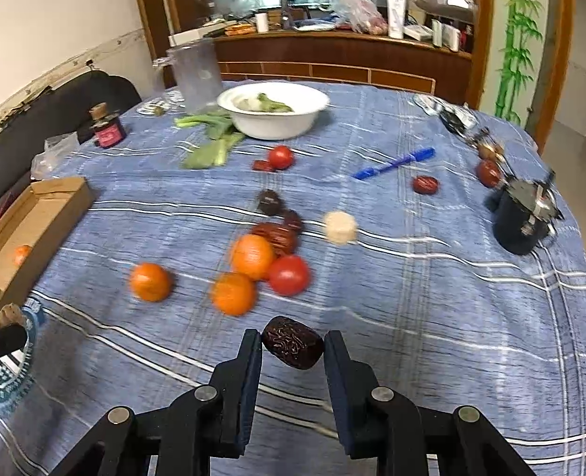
(1) Work out how far the black cup at (x=524, y=220) is from the camera's viewpoint. Roughly is fine.
Solution: 20 cm
(2) Which of the wrinkly dark red date at (x=292, y=348) and the red tomato at (x=289, y=274) is at the front, depth-wise?
Solution: the wrinkly dark red date
(3) I'd like to know which is nearer the camera: the spot at (x=373, y=287) or the spot at (x=196, y=395).
Solution: the spot at (x=196, y=395)
